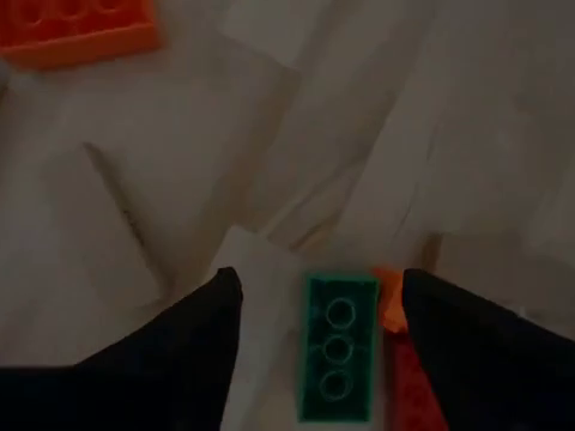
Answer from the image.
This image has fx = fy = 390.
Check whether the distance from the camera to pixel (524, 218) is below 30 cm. yes
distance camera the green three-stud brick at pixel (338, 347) roughly 17.2 cm
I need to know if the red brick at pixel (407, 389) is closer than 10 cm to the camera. no
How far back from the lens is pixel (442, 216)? roughly 19.4 cm
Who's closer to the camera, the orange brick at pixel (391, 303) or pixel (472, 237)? the orange brick at pixel (391, 303)
